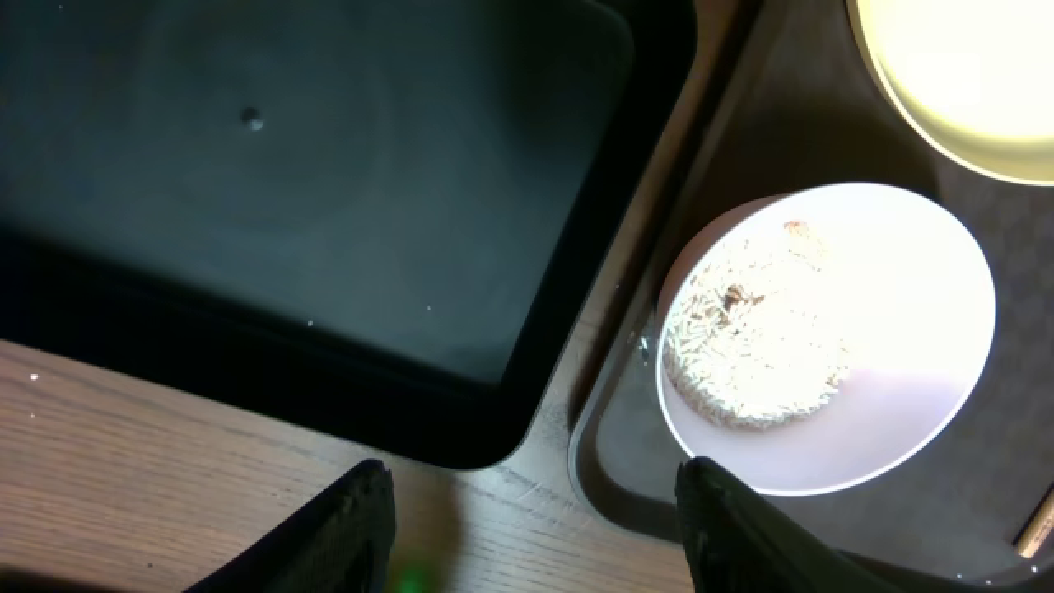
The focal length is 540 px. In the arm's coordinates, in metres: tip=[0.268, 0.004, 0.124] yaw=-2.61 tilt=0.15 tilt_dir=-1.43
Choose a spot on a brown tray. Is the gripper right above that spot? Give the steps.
Brown tray: at (807, 130)
Going straight down, the gripper lands at: (509, 279)
Error right in the image ≈ 0.117 m
Error up in the image ≈ 0.060 m
Image right, in the arm's axes = (cos(yaw), sin(yaw)) = (cos(-2.61), sin(-2.61)) = (-0.862, -0.507)
Image up, in the arm's axes = (-sin(yaw), cos(yaw)) = (0.507, -0.862)
Move = error right × image right + error up × image up = 0.117 × (-0.862, -0.507) + 0.060 × (0.507, -0.862) = (-0.070, -0.111) m
Target = tip + move = (0.268, 0.004) + (-0.070, -0.111) = (0.198, -0.107) m
Distance to move = √((-0.070)² + (-0.111)²) = 0.131 m
Lined up (within 0.02 m)? 0.131 ≥ 0.02, so no
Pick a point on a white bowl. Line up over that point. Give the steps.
White bowl: at (913, 270)
Going straight down, the gripper lands at: (509, 279)
Error right in the image ≈ 0.156 m
Error up in the image ≈ 0.009 m
Image right, in the arm's axes = (cos(yaw), sin(yaw)) = (cos(-2.61), sin(-2.61)) = (-0.862, -0.507)
Image up, in the arm's axes = (-sin(yaw), cos(yaw)) = (0.507, -0.862)
Move = error right × image right + error up × image up = 0.156 × (-0.862, -0.507) + 0.009 × (0.507, -0.862) = (-0.130, -0.087) m
Target = tip + move = (0.268, 0.004) + (-0.130, -0.087) = (0.138, -0.083) m
Distance to move = √((-0.130)² + (-0.087)²) = 0.156 m
Lined up already (within 0.02 m)? 0.156 ≥ 0.02, so no
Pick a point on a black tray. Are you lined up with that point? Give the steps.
Black tray: at (326, 266)
Going straight down, the gripper lands at: (509, 279)
Error right in the image ≈ -0.074 m
Error up in the image ≈ 0.006 m
Image right, in the arm's axes = (cos(yaw), sin(yaw)) = (cos(-2.61), sin(-2.61)) = (-0.862, -0.507)
Image up, in the arm's axes = (-sin(yaw), cos(yaw)) = (0.507, -0.862)
Move = error right × image right + error up × image up = -0.074 × (-0.862, -0.507) + 0.006 × (0.507, -0.862) = (0.067, 0.032) m
Target = tip + move = (0.268, 0.004) + (0.067, 0.032) = (0.335, 0.036) m
Distance to move = √(0.067² + 0.032²) = 0.074 m
Lined up (within 0.02 m)? 0.074 ≥ 0.02, so no
